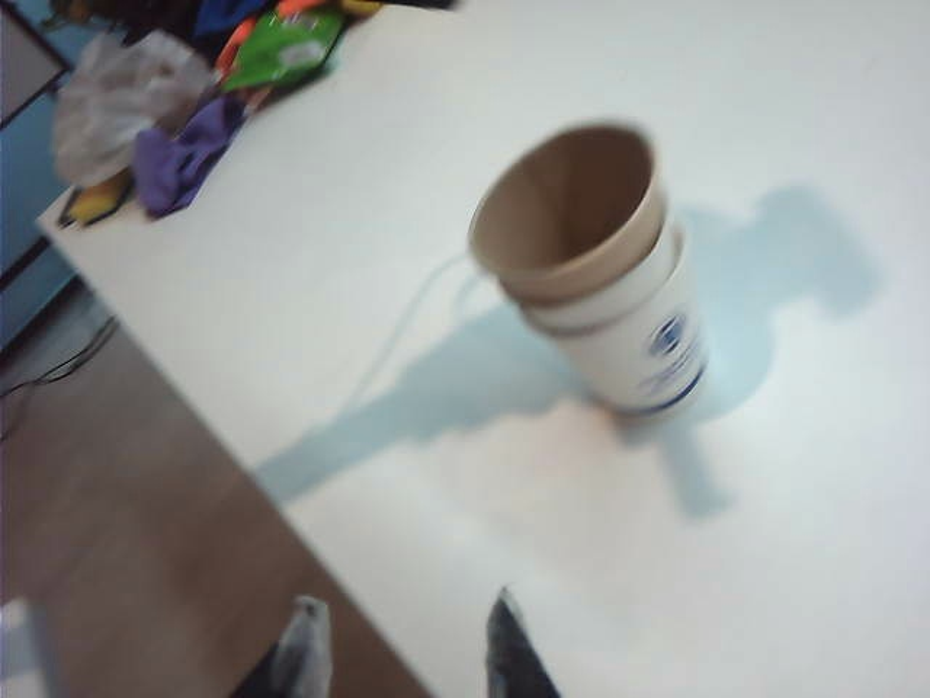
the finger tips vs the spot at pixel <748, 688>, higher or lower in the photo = higher
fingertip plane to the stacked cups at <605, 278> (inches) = 6
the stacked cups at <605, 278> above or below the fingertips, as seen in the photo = above
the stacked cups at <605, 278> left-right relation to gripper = right
